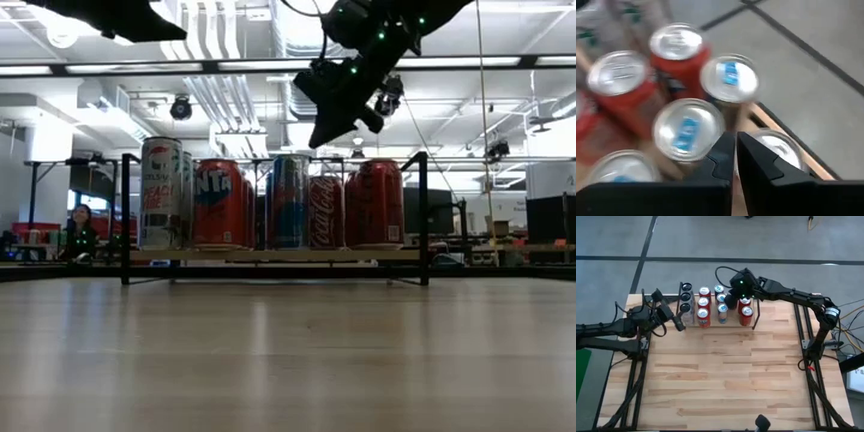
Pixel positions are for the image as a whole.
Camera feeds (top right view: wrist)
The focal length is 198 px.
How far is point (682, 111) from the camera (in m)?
0.161
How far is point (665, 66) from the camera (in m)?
0.206
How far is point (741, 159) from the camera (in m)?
0.091
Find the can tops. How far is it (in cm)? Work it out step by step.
Position in the image: (688, 127)
Edges: (665, 155), (707, 102)
Size in pixels = √((707 − 665)² + (155 − 102)²) = 68 px
Real size ≈ 5.3 cm
Distance from the camera = focal length × real size / size in pixels = 198 × 5.3 / 68 = 15.4 cm
